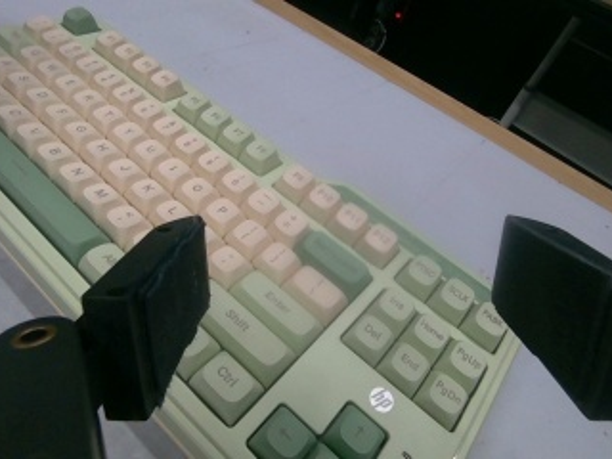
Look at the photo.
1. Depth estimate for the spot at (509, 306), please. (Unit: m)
The depth is 0.093 meters.
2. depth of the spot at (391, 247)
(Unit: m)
It's 0.209 meters away.
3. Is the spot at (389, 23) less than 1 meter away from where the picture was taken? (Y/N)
N
